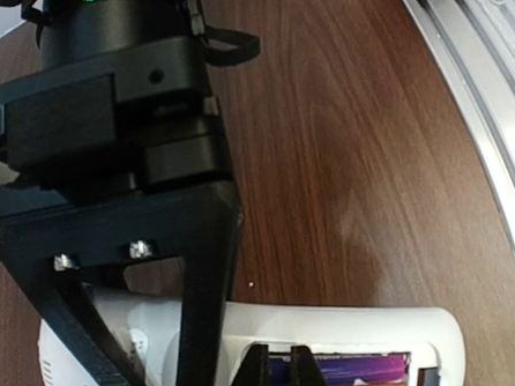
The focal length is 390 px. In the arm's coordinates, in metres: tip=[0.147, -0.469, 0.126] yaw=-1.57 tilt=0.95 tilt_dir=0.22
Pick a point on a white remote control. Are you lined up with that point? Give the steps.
White remote control: pixel (336, 333)
Spot straight below the gripper: (290, 360)
Gap right in the picture: about 0.013 m
Gap up in the picture: about 0.008 m
Picture right, in the arm's axes = (cos(yaw), sin(yaw)) = (cos(-1.57), sin(-1.57)) = (0.001, -1.000)
Picture up, in the arm's axes = (-sin(yaw), cos(yaw)) = (1.000, 0.001)
Move = gap right * picture right + gap up * picture up = 0.013 * (0.001, -1.000) + 0.008 * (1.000, 0.001) = (0.008, -0.013) m
Goal = tip + move = (0.147, -0.469) + (0.008, -0.013) = (0.155, -0.482) m
Distance to move = sqrt(0.008^2 + (-0.013)^2) = 0.015 m
Lined up (within 0.02 m)? 0.015 < 0.02, so yes
